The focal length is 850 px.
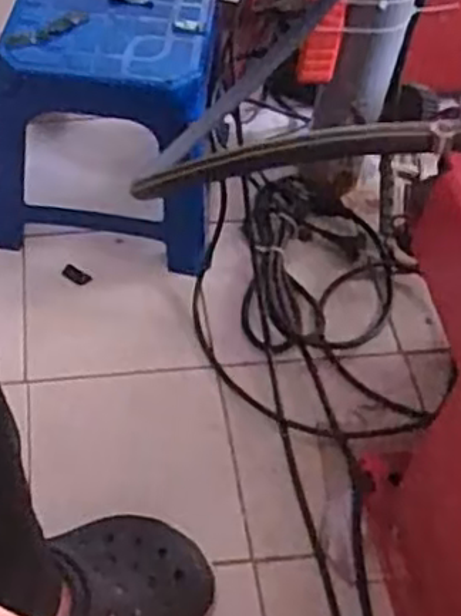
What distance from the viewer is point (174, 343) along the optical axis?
3.083 ft

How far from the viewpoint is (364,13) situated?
86.3 cm

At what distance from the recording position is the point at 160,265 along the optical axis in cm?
99.6

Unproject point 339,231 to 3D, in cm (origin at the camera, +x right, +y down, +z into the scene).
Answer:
(13.0, -9.7, 106.3)

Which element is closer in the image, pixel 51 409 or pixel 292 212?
pixel 51 409

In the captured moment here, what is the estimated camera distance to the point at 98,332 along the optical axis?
93.5cm

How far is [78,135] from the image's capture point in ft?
3.596

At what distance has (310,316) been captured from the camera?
3.231 feet

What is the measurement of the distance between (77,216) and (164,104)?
204mm

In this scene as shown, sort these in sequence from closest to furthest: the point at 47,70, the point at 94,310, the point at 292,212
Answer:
the point at 47,70 → the point at 94,310 → the point at 292,212

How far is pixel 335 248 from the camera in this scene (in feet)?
3.452

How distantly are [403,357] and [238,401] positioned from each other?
199 millimetres

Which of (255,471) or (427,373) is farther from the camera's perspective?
(427,373)

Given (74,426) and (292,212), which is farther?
(292,212)

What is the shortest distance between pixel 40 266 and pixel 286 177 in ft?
1.129

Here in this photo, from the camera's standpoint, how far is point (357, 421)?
2.989 ft

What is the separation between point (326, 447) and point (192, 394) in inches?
5.66

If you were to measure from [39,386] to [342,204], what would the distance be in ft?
1.510

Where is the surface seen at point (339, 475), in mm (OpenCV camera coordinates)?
(101, 159, 865)

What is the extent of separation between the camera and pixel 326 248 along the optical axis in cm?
105.0

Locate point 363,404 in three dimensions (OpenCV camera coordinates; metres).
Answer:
(0.134, 0.097, 0.925)

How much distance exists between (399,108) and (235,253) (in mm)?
255

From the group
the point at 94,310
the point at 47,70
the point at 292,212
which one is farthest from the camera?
the point at 292,212
